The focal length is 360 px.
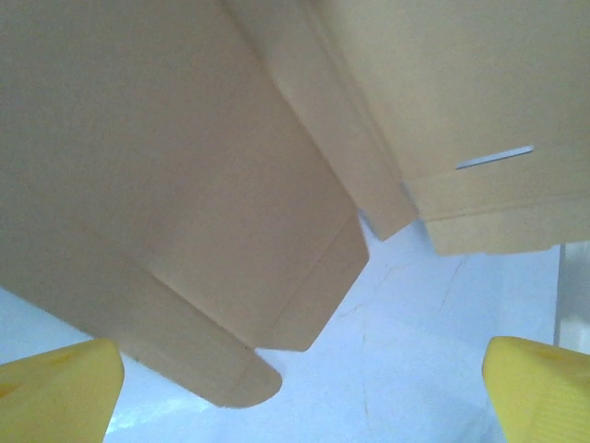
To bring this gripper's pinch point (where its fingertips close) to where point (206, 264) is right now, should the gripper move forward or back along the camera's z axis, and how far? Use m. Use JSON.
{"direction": "forward", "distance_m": 0.185}

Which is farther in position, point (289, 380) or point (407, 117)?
point (289, 380)

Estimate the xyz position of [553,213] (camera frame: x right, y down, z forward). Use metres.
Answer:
(0.221, -0.006, 0.307)

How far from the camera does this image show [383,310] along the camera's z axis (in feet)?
1.259

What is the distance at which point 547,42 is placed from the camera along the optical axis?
0.225 meters

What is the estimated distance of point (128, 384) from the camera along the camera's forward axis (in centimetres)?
24.9

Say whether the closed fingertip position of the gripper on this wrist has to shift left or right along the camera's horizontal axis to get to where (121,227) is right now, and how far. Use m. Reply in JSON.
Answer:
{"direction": "left", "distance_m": 0.120}

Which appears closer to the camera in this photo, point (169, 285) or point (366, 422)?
point (169, 285)

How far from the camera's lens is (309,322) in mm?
331

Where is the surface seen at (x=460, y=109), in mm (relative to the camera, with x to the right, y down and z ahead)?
(124, -84, 271)

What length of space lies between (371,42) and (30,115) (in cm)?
22.3

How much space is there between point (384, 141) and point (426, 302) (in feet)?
0.694

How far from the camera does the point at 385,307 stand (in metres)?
0.384

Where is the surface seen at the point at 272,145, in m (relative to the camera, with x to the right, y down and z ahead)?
(-0.019, -0.063, 0.303)

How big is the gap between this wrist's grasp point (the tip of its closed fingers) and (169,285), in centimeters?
19.4

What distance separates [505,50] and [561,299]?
1.938ft

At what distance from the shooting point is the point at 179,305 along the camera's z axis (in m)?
0.267

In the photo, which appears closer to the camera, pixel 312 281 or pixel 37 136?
pixel 37 136

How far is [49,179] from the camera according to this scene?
0.223 m

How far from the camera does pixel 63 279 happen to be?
22.8cm

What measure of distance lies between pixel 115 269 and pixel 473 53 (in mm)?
282

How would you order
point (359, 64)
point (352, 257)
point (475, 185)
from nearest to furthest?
1. point (359, 64)
2. point (475, 185)
3. point (352, 257)

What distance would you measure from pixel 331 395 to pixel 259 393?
8.1 cm

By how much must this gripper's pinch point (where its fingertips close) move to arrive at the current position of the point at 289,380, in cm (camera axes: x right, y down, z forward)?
(-0.7, 10.7, 22.8)

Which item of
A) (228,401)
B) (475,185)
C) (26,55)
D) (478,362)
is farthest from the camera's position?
(478,362)

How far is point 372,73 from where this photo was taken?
0.874ft

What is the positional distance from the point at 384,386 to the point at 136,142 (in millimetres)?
339
